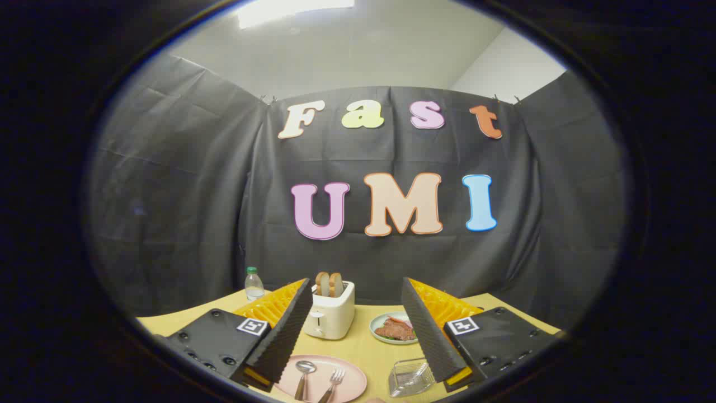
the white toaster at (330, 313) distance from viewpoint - 15.8in.
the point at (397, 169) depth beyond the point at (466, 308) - 29.7in.
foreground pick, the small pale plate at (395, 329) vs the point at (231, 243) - The small pale plate at (395, 329).
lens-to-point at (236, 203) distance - 36.1in.
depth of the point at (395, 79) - 46.5in.
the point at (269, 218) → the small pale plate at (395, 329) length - 32.8in.
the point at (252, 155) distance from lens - 39.5in.
